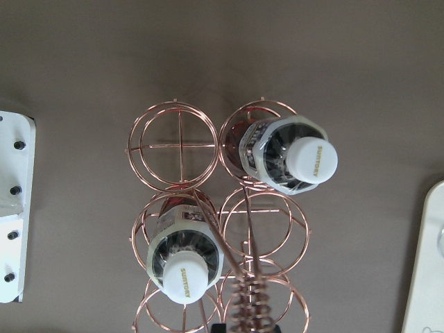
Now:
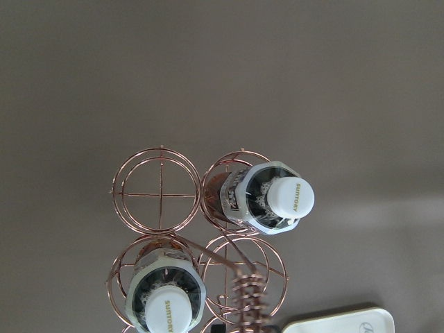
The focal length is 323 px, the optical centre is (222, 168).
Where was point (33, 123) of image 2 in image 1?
out of view
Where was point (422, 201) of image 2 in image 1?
out of view
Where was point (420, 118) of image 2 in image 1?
out of view
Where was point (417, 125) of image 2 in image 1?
out of view
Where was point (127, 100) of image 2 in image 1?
out of view
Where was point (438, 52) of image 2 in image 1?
out of view
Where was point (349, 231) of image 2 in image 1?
out of view
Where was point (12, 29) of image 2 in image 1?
out of view
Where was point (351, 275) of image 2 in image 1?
out of view
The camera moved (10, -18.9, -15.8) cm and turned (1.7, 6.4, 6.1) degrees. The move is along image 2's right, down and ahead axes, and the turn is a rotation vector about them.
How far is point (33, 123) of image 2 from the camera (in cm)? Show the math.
Match in image 1: out of view, so can't triangulate
Depth by eye ≈ 47.3 cm
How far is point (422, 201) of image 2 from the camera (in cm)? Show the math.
Match in image 1: out of view, so can't triangulate
Depth by eye ≈ 63.2 cm
